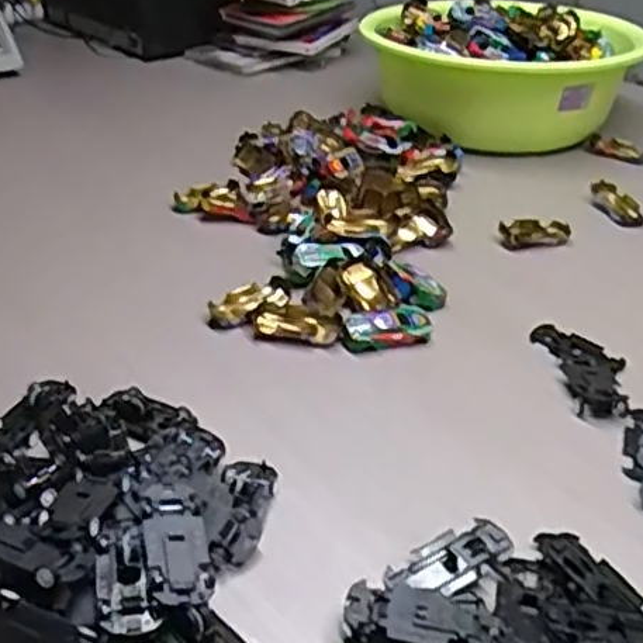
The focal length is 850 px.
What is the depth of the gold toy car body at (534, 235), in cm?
75.4
